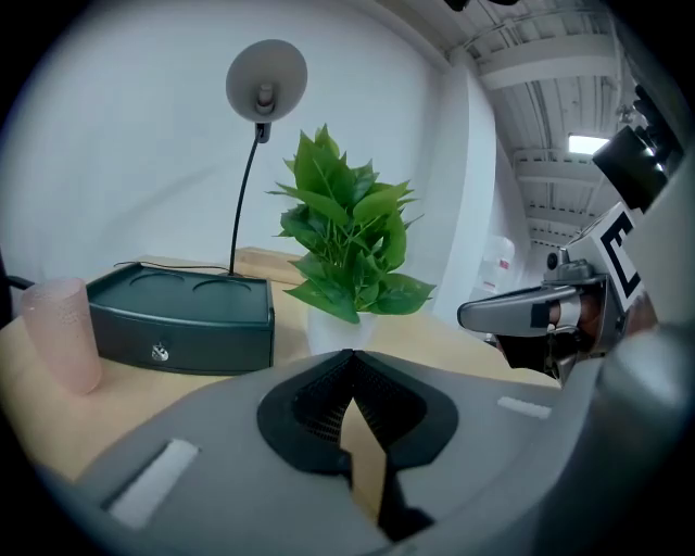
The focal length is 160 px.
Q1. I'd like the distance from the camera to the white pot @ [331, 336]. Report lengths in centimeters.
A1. 18.6

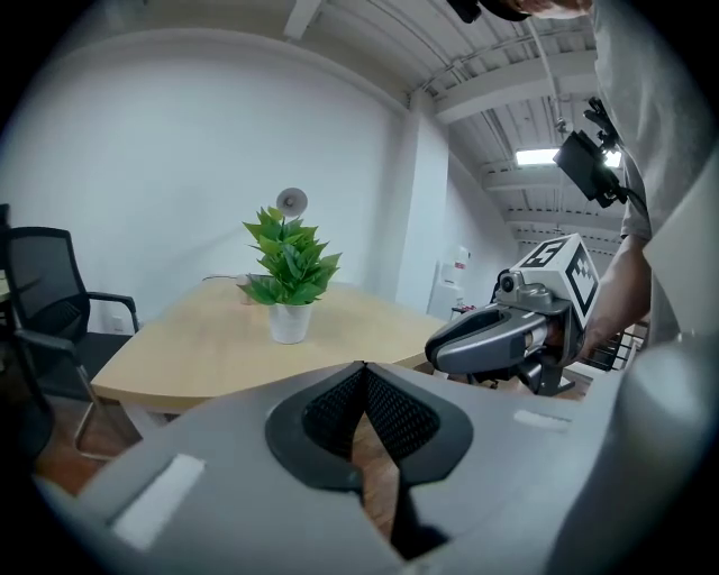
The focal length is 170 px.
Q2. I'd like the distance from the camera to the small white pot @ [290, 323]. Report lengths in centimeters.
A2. 33.3

